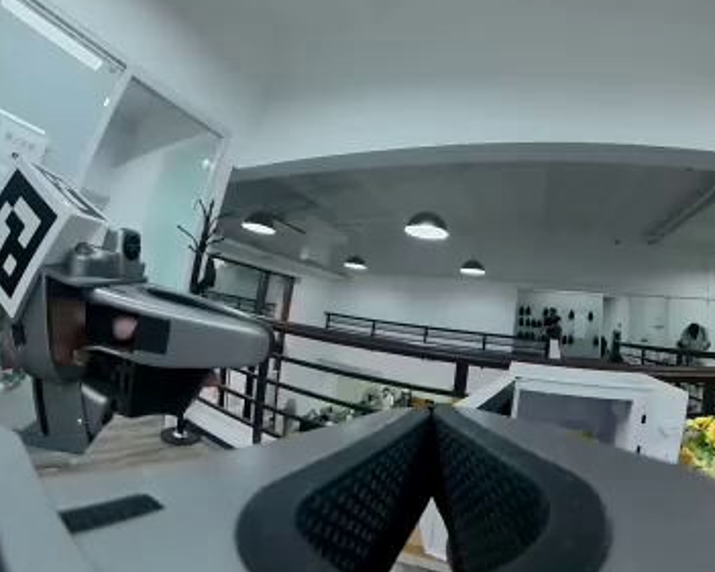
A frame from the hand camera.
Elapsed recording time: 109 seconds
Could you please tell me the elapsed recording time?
109 seconds
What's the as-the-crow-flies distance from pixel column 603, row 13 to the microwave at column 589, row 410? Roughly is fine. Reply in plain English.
It's about 2.5 m.
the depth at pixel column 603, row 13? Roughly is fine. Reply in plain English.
Its depth is about 1.2 m.
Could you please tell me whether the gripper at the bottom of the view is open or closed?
The gripper is closed, with its fingertips touching.
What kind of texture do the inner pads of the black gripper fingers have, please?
A grid-like, bumpy texture
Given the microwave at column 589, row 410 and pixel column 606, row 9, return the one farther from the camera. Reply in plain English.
I think pixel column 606, row 9.
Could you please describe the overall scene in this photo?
The view is from a gripper inside a bright, white-walled building, looking past dark railings towards a larger open area with dome-shaped hanging lamps. A second grey gripper-like device with a black-and-white marker is on the left, and a white box-shaped appliance and some yellow flowers are on the right. A few people can be seen in the background.
